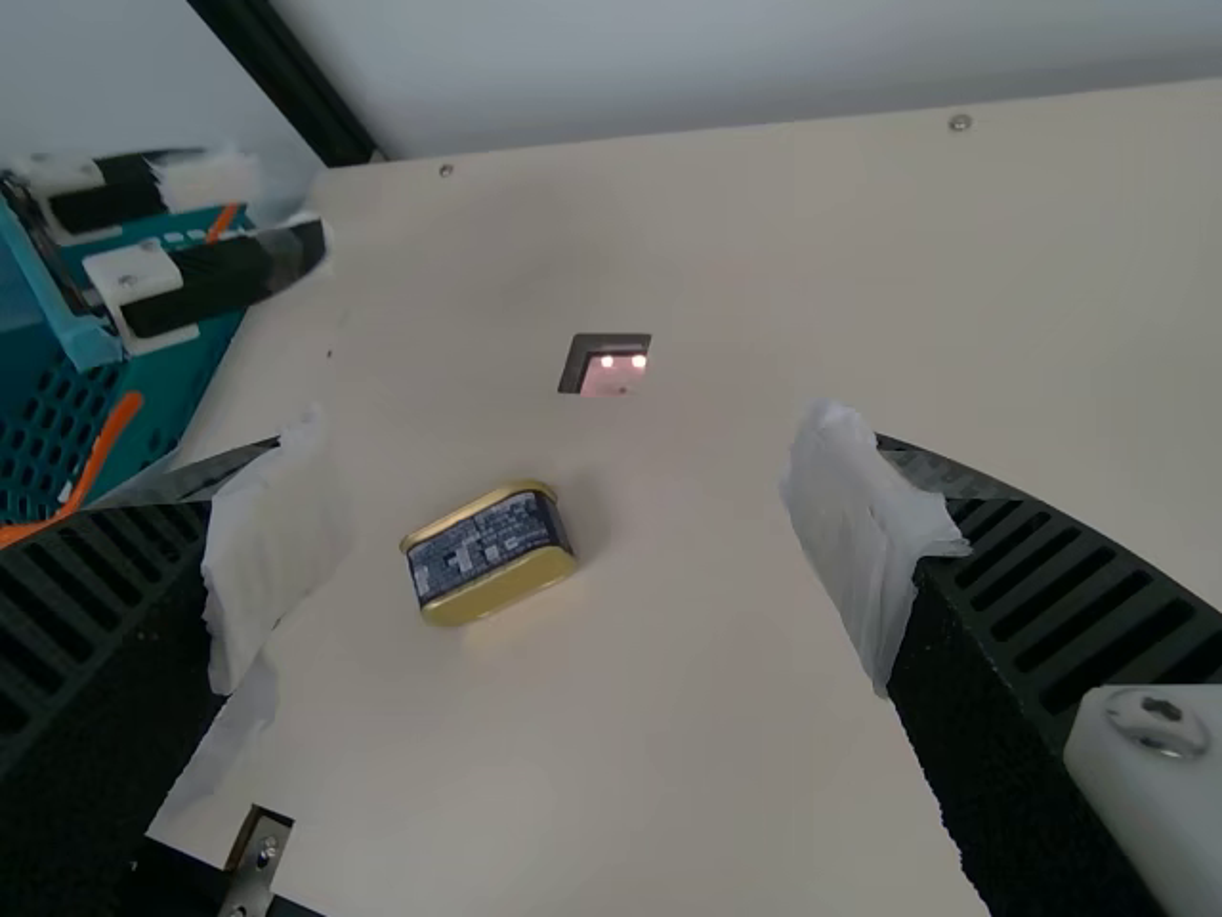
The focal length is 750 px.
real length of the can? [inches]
3.8 inches
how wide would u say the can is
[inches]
2.5 inches
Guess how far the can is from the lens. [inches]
17.3 inches
